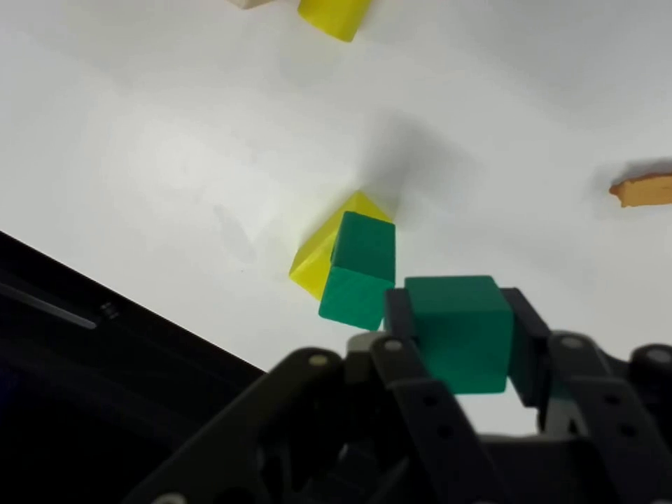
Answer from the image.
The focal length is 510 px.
Give me the direct distance from the yellow block at [310, 261] to the spot at pixel [227, 360]. 110.4 cm
Give me the depth of the spot at pixel [227, 360]. 133.2 cm
distance from camera to the spot at pixel [484, 162]? 28.6 cm
I'd like the distance from the camera to the yellow block at [310, 261]. 29.6 cm
